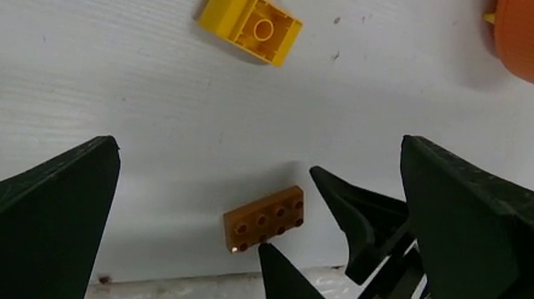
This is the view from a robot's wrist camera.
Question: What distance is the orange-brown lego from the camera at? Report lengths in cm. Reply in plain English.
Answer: I'd estimate 34.6 centimeters.

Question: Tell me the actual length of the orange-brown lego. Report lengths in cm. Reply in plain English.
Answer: 6.5 centimeters, roughly.

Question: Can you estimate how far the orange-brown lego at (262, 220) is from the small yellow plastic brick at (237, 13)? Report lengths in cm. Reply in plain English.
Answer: They're about 15.8 centimeters apart.

